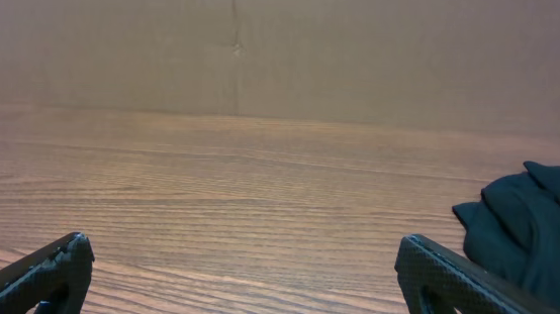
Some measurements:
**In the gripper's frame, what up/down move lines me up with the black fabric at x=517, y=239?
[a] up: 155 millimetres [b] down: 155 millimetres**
b

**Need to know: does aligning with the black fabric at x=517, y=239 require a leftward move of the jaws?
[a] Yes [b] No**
b

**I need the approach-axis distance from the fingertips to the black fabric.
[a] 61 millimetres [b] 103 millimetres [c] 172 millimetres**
c

